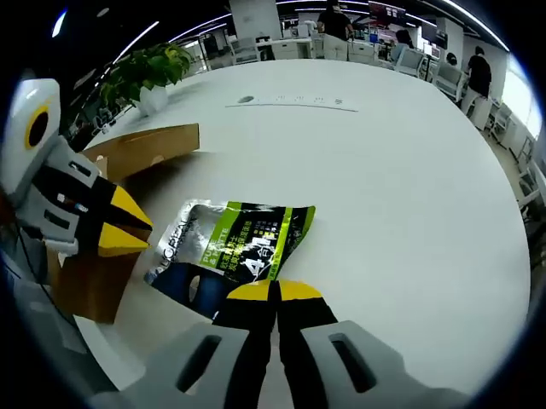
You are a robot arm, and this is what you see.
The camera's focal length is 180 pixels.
Query: How far does the spot at x=389, y=130 sit from the spot at x=299, y=167 (cm)? Roughly is fine.
Result: Approximately 18 cm
Query: For this image, determine the depth of the spot at x=426, y=198. In cm, please. Roughly is fine.
Result: Approximately 16 cm
Query: For the spot at x=368, y=305 and the spot at x=389, y=130, whose distance to the camera is larger?
Result: The spot at x=389, y=130
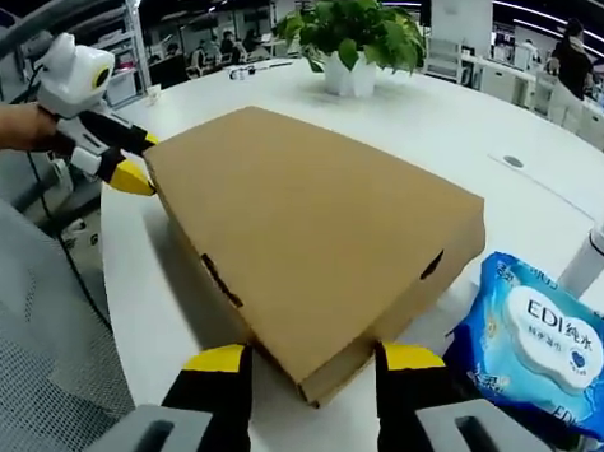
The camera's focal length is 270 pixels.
Query: How far does the spot at x=402, y=84 sit from the spot at x=382, y=255 (cm)? Roughly is fine.
Result: Approximately 85 cm
Query: For this image, determine the depth of the spot at x=112, y=208. In cm, please. Roughly is fine.
Result: Approximately 35 cm
Query: For the spot at x=382, y=255 and the spot at x=402, y=84, whose distance to the camera is larger?
Result: The spot at x=402, y=84
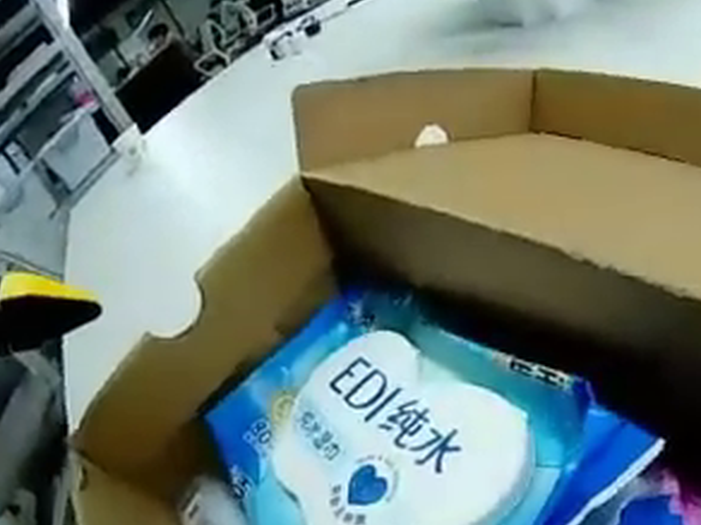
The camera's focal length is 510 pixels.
Query: How far does the spot at x=546, y=140 sit from the spot at x=219, y=116 (cm)? Roughly is fine.
Result: Approximately 77 cm
Query: For this image, determine the depth of the spot at x=546, y=140. In cm, please. Roughly is fine.
Result: Approximately 25 cm
Query: For the spot at x=248, y=101 and the spot at x=488, y=487, whose distance to the camera is larger?
Result: The spot at x=248, y=101
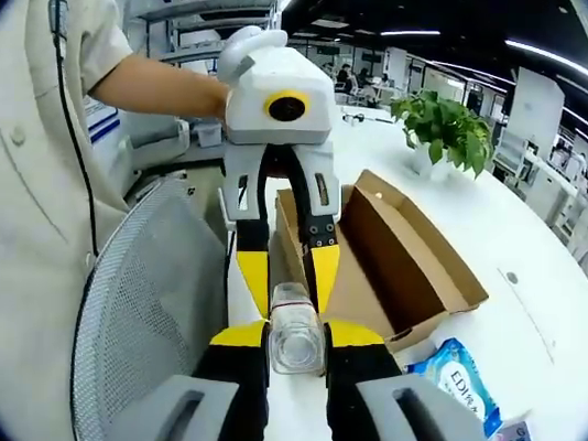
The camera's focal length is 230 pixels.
Query: How far does the spot at x=214, y=245 sit from the spot at x=496, y=226 (cm)? Roughly is fine.
Result: Approximately 75 cm
Query: For this image, determine the depth of the spot at x=496, y=226. In cm, please. Roughly is fine.
Result: Approximately 50 cm
Query: For the spot at x=228, y=219 and the spot at x=471, y=251, whose distance to the camera is larger?
Result: The spot at x=471, y=251
